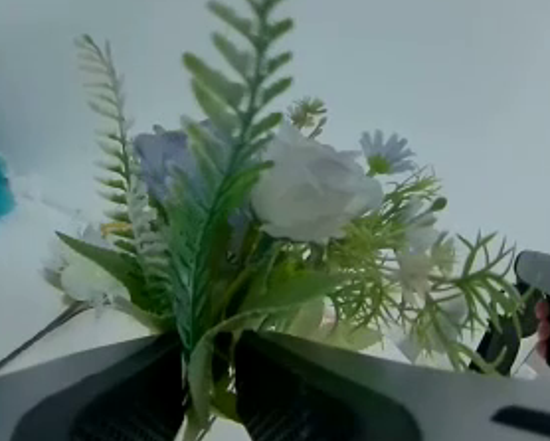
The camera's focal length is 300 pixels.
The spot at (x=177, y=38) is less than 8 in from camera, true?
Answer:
No.
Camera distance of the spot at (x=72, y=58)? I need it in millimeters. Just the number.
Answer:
340
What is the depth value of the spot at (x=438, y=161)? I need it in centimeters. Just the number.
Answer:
72.9
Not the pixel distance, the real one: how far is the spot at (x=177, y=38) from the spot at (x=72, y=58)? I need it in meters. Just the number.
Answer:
0.169
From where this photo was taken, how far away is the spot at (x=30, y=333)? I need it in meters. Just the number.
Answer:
0.213
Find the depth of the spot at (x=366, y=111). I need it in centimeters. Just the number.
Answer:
58.6
